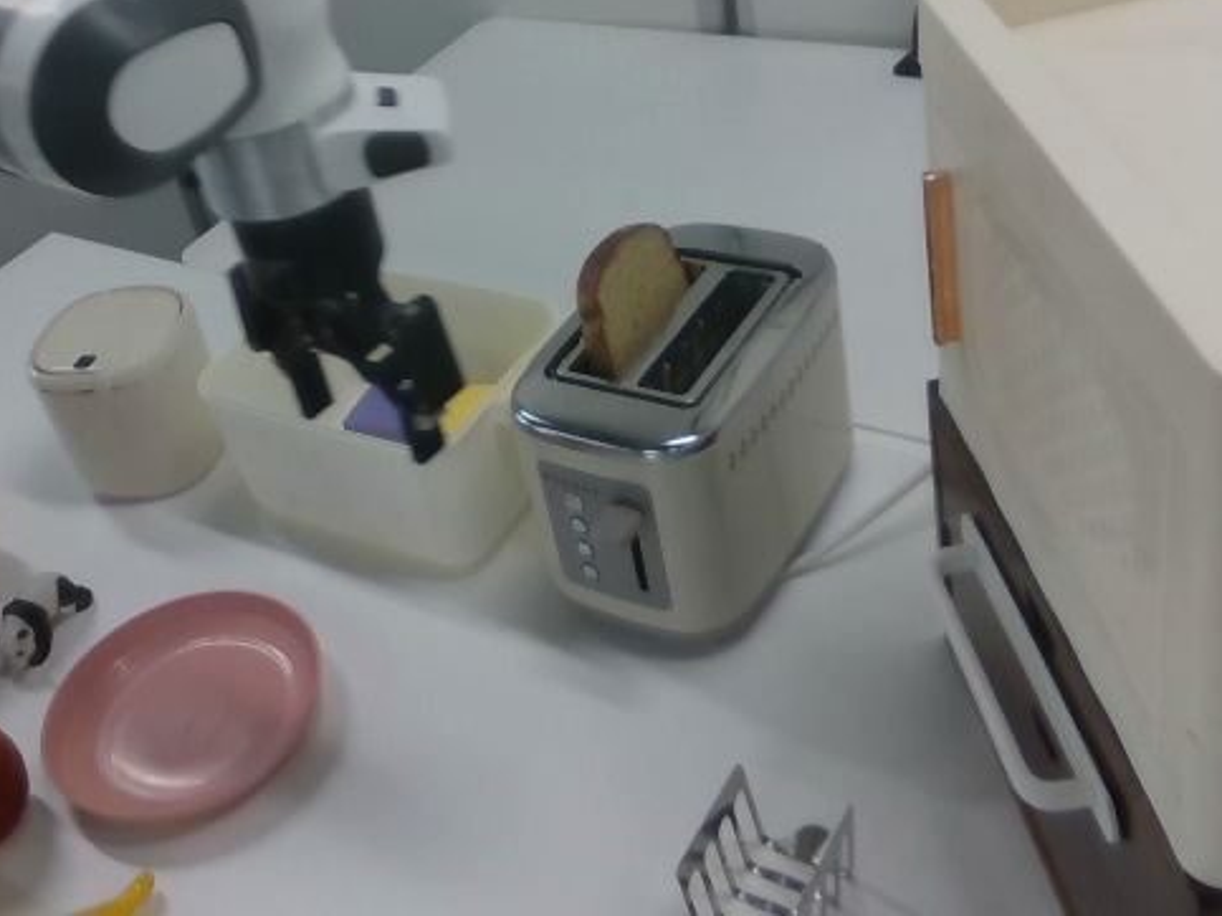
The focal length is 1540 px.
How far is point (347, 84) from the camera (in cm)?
74.8
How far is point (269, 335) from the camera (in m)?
0.884
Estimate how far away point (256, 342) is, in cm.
88.3
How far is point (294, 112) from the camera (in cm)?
72.2
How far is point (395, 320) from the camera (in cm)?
77.5
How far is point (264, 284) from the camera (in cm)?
78.6
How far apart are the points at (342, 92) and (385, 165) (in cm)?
4.1
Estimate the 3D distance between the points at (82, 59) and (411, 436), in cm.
29.5
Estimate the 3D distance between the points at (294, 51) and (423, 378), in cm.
18.2
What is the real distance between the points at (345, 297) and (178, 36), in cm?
19.6
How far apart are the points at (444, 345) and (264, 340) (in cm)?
13.6
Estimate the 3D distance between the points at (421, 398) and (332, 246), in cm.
9.4
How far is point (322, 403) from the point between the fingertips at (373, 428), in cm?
4.3
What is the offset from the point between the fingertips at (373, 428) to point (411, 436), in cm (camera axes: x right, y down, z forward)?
2.2, 0.0, -4.8
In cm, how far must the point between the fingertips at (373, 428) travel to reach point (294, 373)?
5.5
